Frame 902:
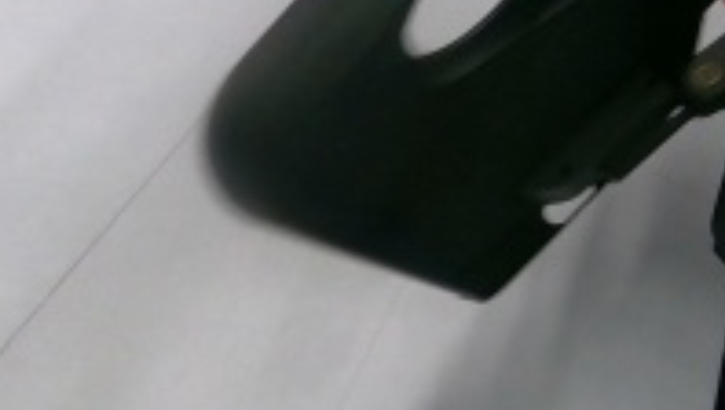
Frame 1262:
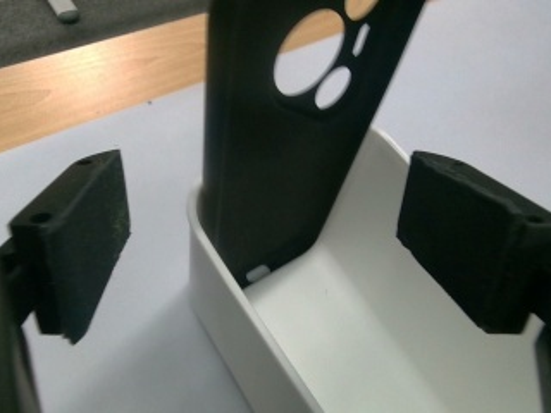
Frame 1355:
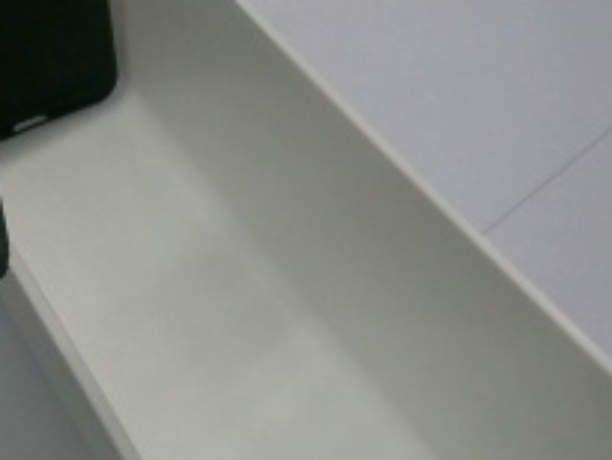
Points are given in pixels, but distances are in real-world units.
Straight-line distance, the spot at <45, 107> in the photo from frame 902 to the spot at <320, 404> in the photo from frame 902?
About 139 millimetres
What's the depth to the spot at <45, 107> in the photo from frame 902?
About 270 millimetres
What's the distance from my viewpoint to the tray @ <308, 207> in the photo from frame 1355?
About 208 millimetres
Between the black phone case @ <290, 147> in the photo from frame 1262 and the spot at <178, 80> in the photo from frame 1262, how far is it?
About 212 millimetres
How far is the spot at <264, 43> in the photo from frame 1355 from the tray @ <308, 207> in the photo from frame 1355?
About 53 millimetres
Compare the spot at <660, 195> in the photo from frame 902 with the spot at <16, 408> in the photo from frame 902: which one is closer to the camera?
The spot at <16, 408> in the photo from frame 902
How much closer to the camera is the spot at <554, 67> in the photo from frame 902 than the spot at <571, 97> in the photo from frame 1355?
182 millimetres
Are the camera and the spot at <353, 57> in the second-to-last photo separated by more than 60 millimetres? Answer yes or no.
Yes
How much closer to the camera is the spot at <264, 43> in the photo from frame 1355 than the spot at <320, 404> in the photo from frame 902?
57 millimetres
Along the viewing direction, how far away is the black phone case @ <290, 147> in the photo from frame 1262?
About 142 millimetres
